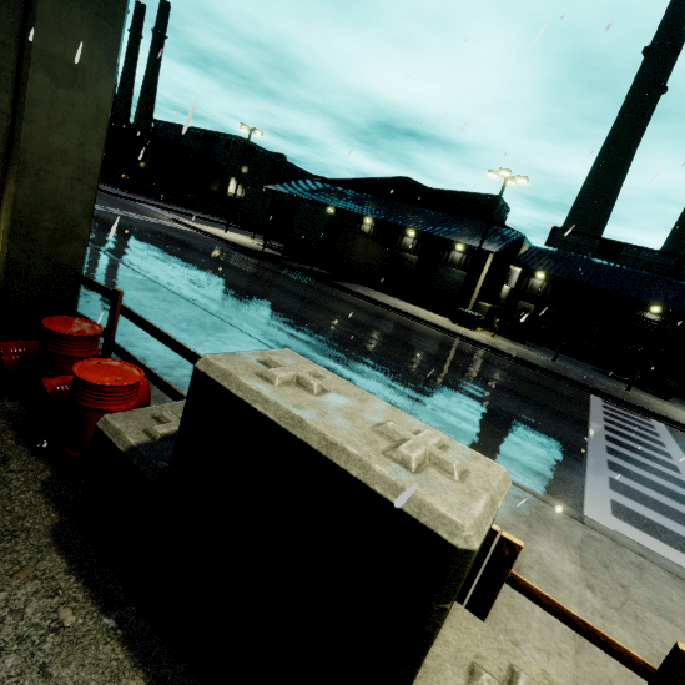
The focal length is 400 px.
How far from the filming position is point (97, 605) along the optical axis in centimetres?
287

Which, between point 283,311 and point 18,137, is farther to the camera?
point 283,311

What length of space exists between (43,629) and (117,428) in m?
1.35

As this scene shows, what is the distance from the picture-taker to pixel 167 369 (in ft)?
21.2

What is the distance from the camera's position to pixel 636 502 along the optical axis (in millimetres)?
8332

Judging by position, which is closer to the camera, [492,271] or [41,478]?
[41,478]

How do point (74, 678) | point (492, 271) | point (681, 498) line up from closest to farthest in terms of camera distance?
1. point (74, 678)
2. point (681, 498)
3. point (492, 271)

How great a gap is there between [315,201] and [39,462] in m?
35.8

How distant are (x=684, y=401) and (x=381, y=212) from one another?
26.3 m

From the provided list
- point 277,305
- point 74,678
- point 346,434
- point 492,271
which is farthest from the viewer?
point 492,271

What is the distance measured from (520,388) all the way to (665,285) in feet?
86.5

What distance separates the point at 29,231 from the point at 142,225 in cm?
2369

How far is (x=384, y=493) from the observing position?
1915mm

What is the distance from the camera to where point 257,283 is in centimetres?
1860

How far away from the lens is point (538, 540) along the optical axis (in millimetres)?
5284

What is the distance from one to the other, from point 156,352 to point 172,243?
17.4m

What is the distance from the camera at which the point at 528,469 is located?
8.10 meters

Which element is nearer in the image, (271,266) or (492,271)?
(271,266)

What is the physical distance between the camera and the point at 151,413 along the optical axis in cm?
361

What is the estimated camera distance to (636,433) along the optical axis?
1429 centimetres

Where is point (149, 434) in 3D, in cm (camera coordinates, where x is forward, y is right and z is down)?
(330, -161, 76)

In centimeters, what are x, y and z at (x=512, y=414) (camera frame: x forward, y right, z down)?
(1146, 479, 204)

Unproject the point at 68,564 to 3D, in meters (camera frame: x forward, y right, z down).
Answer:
(3.07, -2.13, 1.72)
